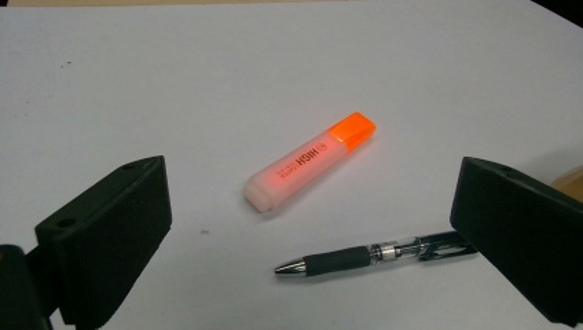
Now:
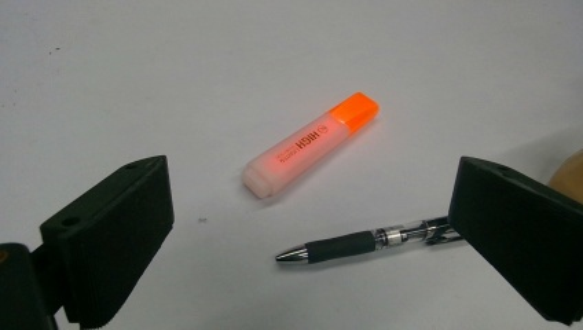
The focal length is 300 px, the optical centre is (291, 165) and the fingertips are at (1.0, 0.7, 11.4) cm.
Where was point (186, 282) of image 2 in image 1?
[186, 292]
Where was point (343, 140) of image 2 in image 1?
[340, 158]
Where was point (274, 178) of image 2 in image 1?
[274, 192]
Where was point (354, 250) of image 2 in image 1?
[349, 265]
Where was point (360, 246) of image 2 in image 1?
[356, 261]
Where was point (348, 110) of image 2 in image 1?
[346, 129]
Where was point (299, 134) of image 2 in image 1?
[299, 150]
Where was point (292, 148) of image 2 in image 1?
[292, 165]
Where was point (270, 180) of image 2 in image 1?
[270, 195]
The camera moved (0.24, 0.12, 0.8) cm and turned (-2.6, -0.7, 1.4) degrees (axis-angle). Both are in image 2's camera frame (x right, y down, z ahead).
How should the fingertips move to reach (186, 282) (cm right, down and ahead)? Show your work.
Same point in image 1: (186, 292)
Lens distortion: small
Without the rotation = (186, 292) rotated by (2.6, 0.7, -1.4) degrees = (195, 278)
Parallax in x = 195 - 186 = 9 px, too small to triangulate
Depth: about 14.7 cm
Right of the camera = (x - centre x) * depth / focal length = (186 - 291) * 14.7 / 300 = -5.1 cm
Down from the camera = (y - centre y) * depth / focal length = (282 - 165) * 14.7 / 300 = 5.7 cm
From the fingertips = (right, down, depth) - fingertips = (-5.1, 5.7, 14.7) - (1.0, 0.7, 11.4) = (-6.1, 5.0, 3.3) cm
If I closed now, would that point be between the fingertips? no
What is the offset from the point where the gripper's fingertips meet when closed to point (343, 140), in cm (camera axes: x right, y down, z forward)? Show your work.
Same point in image 1: (340, 158)
Lens distortion: small
Without the rotation = (340, 158) rotated by (2.6, 0.7, -1.4) degrees = (344, 143)
Parallax in y = 143 - 140 = 3 px, too small to triangulate
Depth: about 20.9 cm
Right of the camera = (x - centre x) * depth / focal length = (343 - 291) * 20.9 / 300 = 3.6 cm
Down from the camera = (y - centre y) * depth / focal length = (140 - 165) * 20.9 / 300 = -1.7 cm
From the fingertips = (right, down, depth) - fingertips = (3.6, -1.7, 20.9) - (1.0, 0.7, 11.4) = (2.6, -2.4, 9.5) cm
If I closed now, would that point be between the fingertips? no
